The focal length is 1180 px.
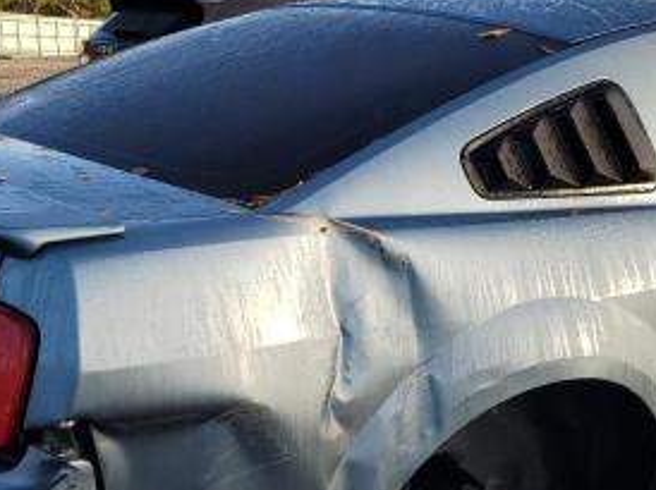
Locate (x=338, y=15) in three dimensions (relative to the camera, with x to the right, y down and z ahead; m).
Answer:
(0.03, -0.57, 3.06)

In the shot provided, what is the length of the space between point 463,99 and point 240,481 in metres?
0.94

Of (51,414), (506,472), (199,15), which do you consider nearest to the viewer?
(51,414)

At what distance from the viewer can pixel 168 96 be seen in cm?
270

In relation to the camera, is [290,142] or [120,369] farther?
[290,142]

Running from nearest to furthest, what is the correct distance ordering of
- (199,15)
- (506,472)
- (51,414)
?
1. (51,414)
2. (506,472)
3. (199,15)

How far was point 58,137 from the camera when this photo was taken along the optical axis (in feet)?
8.59

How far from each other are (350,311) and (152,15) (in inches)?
326

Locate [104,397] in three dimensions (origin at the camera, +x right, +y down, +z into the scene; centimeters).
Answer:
(-33, 23, 177)

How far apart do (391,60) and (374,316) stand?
0.78 meters

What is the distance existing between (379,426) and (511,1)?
55.3 inches

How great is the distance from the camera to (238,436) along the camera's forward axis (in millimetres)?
1892

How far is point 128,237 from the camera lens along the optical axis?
1.86 metres

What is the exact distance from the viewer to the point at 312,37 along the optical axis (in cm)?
290

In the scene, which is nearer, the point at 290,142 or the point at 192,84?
the point at 290,142

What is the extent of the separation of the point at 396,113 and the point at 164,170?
47 cm

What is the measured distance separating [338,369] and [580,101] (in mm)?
914

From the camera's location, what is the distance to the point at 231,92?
2.63 metres

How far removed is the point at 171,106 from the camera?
2633mm

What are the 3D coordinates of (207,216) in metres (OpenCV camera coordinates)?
(-0.20, -0.04, 1.99)

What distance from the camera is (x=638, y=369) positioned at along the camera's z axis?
248 centimetres

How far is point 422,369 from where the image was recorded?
6.92ft
